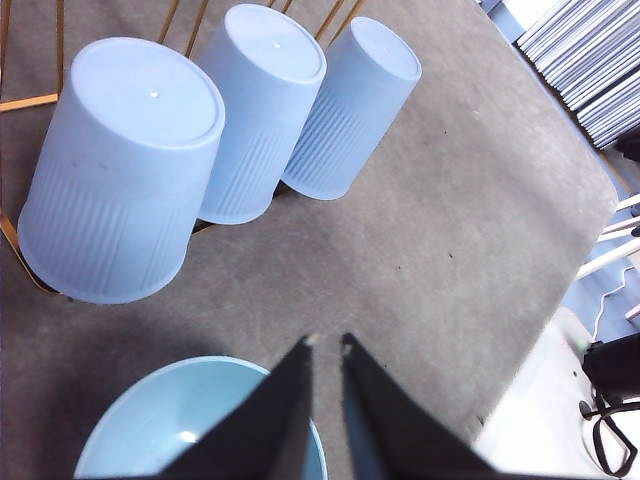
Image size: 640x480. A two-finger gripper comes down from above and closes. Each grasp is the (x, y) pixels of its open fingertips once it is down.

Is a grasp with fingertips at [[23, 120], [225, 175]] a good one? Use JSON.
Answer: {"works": true}

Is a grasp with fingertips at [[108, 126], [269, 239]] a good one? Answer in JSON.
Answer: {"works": false, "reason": "finger_hits_object"}

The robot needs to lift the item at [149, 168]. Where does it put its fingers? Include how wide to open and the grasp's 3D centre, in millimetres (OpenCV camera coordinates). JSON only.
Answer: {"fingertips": [[15, 120], [228, 197]], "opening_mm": 85, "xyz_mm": [-82, -33, 190]}

